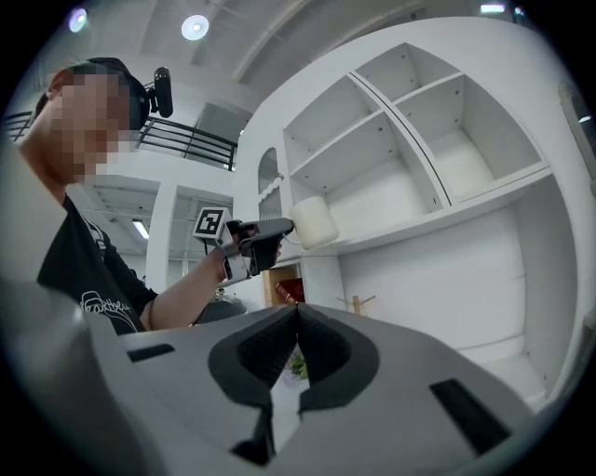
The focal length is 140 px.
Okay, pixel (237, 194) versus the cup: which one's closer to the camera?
the cup
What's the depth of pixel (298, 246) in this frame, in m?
about 0.452m
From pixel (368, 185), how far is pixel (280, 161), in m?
about 0.386m
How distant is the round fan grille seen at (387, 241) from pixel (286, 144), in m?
not in the image
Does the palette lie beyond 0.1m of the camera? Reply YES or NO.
not in view
